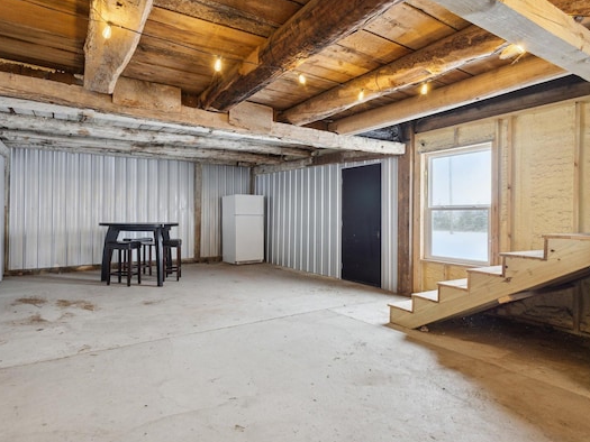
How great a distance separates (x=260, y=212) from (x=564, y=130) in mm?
5618

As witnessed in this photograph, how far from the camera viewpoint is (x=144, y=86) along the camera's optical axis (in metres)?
3.01

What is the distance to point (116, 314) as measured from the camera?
3.88 metres

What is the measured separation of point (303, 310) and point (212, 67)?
9.49 feet

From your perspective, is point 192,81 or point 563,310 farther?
point 563,310

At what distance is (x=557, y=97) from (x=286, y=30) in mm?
3101

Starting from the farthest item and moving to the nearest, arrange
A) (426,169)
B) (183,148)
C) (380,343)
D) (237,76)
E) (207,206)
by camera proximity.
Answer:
(207,206) → (183,148) → (426,169) → (380,343) → (237,76)

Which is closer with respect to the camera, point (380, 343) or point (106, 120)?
point (380, 343)

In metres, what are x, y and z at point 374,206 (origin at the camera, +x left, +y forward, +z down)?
(-1.26, 5.62, -0.23)

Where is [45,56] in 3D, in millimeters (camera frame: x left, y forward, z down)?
(1899, 2495, -1252)

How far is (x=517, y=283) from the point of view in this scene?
9.40 ft

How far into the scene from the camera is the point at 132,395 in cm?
219

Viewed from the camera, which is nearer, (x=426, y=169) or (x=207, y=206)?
(x=426, y=169)

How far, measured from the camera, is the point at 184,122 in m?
3.31

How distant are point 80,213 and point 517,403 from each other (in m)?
7.17

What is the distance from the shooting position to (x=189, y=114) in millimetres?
3288

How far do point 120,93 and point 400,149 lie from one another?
12.2 ft

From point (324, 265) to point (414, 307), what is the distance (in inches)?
122

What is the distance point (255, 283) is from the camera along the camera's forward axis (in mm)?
5853

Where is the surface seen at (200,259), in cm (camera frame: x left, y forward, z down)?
(224, 805, 91)

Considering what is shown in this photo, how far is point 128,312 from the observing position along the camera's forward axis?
3976mm

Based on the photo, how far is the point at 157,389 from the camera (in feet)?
7.46

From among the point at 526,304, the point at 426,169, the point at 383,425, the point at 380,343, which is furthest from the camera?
the point at 426,169
